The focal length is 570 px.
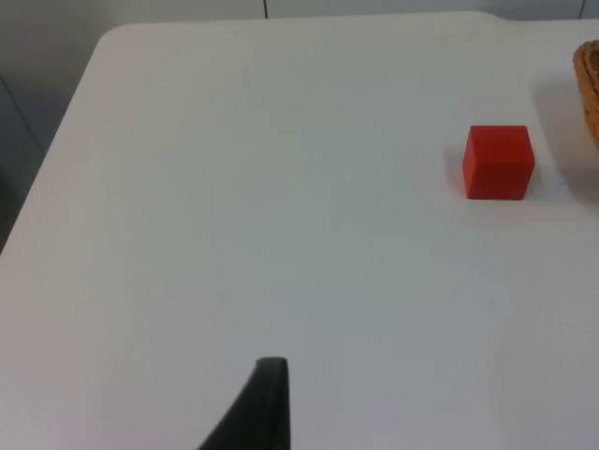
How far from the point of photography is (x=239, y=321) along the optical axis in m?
0.449

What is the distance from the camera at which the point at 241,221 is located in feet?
1.706

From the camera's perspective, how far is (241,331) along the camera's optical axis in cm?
44.3

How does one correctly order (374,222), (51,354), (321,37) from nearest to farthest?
(51,354) < (374,222) < (321,37)

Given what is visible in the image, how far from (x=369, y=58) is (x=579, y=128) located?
24.8 cm

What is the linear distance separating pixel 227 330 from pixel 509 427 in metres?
0.212

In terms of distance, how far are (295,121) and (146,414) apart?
0.342 m

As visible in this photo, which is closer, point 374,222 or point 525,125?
point 374,222

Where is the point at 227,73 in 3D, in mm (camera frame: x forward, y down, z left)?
(679, -191, 89)

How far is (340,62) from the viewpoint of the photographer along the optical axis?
68.5 centimetres

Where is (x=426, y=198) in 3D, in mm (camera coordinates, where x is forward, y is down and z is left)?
(533, -34, -114)

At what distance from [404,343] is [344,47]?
0.416 meters

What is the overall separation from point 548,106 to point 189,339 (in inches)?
17.56

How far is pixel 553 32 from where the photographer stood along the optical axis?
0.710 meters

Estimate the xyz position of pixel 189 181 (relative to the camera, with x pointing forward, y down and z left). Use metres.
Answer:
(0.559, -0.052, 0.111)

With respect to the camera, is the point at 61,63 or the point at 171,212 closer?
the point at 171,212

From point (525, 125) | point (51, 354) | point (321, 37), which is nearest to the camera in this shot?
point (51, 354)

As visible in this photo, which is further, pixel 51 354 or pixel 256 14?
pixel 256 14

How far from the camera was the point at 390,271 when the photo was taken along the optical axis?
1.570 ft

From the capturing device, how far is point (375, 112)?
620mm

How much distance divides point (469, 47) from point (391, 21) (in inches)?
4.29

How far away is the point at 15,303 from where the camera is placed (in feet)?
1.538

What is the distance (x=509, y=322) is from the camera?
443 mm
